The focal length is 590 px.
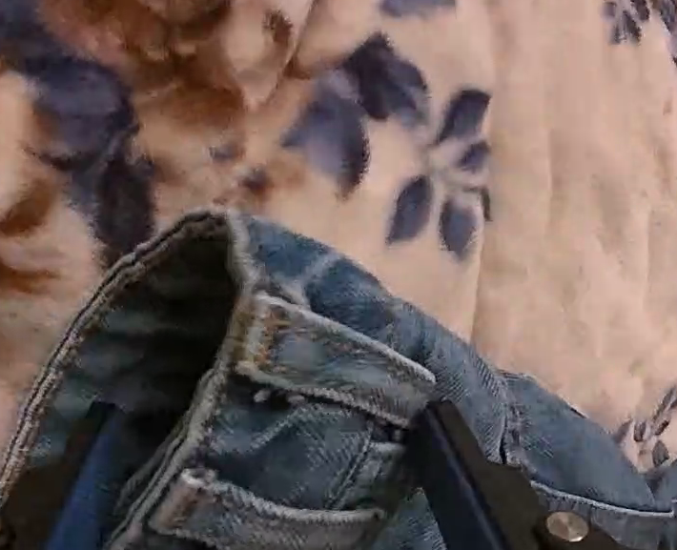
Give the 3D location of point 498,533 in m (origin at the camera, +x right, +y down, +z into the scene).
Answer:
(0.025, 0.038, 0.079)

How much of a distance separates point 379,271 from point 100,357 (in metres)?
0.08

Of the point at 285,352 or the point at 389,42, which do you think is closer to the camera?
the point at 285,352

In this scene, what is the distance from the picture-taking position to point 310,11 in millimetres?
134

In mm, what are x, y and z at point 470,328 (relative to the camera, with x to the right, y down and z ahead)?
(44, 18, 190)

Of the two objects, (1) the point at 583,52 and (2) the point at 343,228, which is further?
(1) the point at 583,52

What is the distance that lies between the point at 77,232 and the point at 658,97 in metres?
0.27

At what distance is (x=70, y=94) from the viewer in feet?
0.33

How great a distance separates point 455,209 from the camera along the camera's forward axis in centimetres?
17.9

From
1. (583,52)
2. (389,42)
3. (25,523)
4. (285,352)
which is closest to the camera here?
(25,523)

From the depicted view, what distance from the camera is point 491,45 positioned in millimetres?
179

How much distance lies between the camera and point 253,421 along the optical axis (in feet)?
0.31

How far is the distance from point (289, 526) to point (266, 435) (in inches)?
0.85

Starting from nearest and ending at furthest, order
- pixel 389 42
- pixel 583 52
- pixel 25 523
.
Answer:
pixel 25 523
pixel 389 42
pixel 583 52

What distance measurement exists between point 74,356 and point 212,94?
0.207ft

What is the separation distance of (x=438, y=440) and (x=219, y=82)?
88 mm

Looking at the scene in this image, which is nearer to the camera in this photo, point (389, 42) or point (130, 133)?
point (130, 133)

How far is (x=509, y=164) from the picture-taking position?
19.2cm

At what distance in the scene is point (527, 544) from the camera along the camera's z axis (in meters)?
0.08

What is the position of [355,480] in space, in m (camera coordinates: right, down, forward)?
(0.004, 0.040, 0.110)

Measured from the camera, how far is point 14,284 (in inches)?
3.96

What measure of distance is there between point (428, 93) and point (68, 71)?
0.336 feet

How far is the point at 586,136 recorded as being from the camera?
0.715 ft
